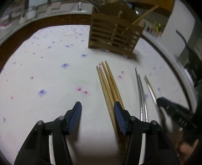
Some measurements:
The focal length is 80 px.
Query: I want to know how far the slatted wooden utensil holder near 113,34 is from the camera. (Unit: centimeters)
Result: 18.1
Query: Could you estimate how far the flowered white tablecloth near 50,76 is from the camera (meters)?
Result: 0.143
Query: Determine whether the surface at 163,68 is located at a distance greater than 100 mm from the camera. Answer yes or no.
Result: yes
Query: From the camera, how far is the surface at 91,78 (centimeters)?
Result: 15.8
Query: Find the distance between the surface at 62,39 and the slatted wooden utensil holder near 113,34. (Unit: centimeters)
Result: 19.4
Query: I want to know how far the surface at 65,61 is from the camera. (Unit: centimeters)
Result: 17.3
